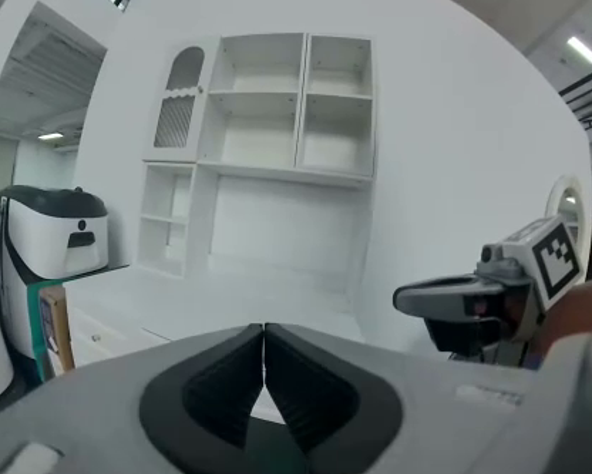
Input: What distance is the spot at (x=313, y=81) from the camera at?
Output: 0.962 m.
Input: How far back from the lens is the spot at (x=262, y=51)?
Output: 0.849 m.
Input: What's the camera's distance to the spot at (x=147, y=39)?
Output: 0.997 m.
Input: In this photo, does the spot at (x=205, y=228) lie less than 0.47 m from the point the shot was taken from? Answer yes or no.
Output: No.
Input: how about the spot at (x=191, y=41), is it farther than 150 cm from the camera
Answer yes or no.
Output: No.
